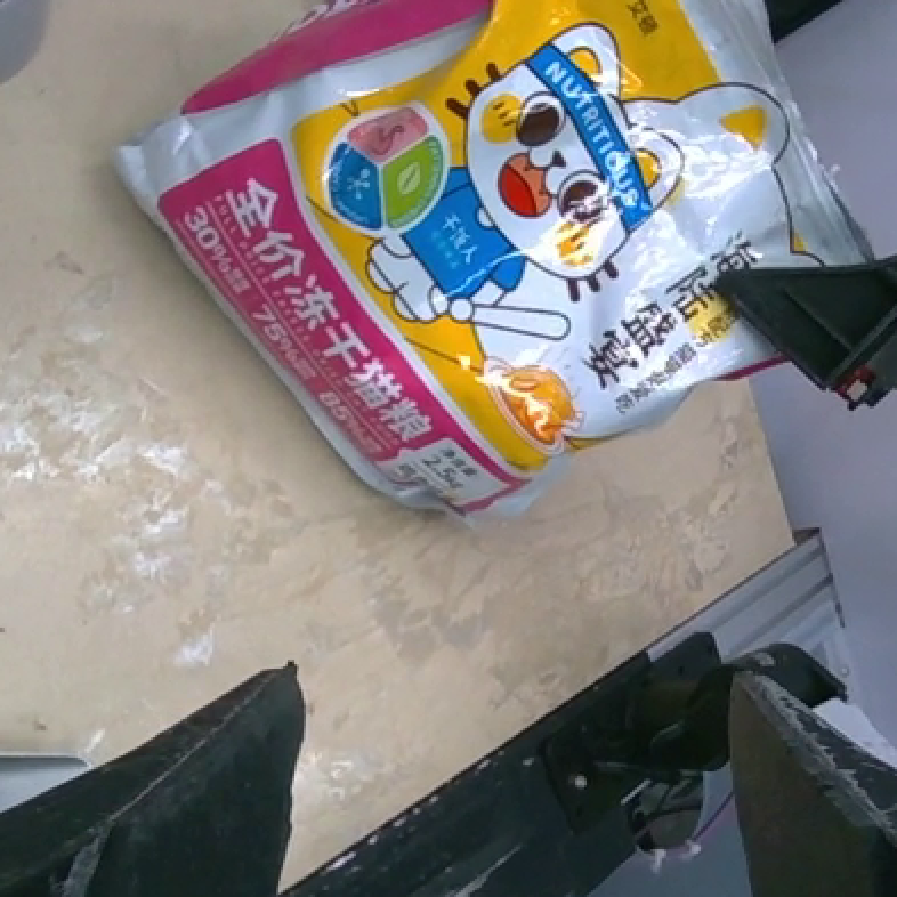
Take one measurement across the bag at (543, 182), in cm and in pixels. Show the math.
Actual size ≈ 28.9 cm
Endpoints: (262, 352), (771, 46)
Size in pixels = √((771 − 262)² + (352 − 46)²) = 594 px
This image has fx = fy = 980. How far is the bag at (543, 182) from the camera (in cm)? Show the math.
Distance = focal length × actual size / size in pixels = 980 × 28.9 / 594 = 47.7 cm
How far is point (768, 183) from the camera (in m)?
0.476
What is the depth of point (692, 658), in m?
0.771
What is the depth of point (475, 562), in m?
0.649
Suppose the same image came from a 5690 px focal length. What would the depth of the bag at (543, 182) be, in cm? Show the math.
Distance = focal length × actual size / size in pixels = 5690 × 28.9 / 594 = 276.8 cm
